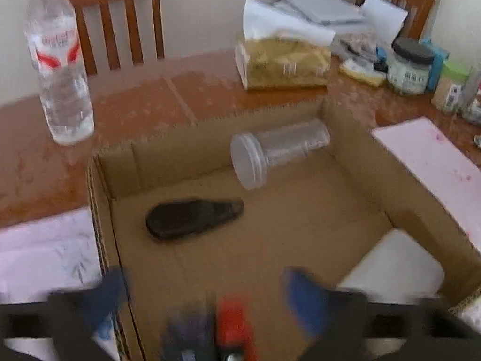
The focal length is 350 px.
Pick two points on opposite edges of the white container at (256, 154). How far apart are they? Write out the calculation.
True span ≈ 9.5 cm
Edges: (232, 164), (327, 145)
Span in pixels = √((327 − 232)² + (164 − 145)²) = 97 px
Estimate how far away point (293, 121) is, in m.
0.34
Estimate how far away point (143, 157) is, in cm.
31.2
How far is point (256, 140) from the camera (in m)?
0.31
